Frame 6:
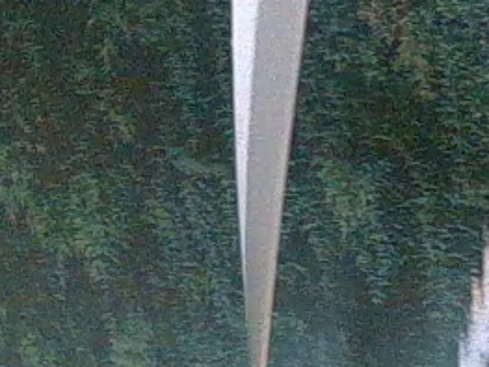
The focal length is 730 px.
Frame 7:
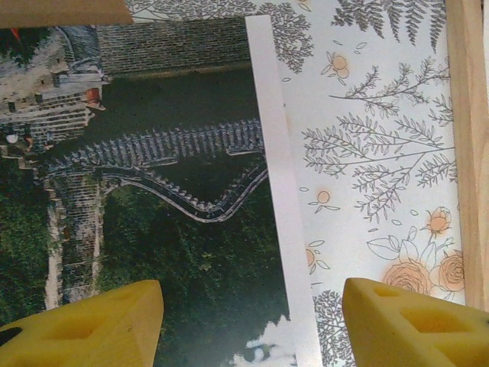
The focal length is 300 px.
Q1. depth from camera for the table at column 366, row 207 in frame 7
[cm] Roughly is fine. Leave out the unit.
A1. 20

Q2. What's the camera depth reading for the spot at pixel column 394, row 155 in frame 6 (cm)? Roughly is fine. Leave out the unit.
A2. 14

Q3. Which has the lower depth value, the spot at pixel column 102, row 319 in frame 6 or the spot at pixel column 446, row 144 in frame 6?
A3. spot at pixel column 446, row 144 in frame 6

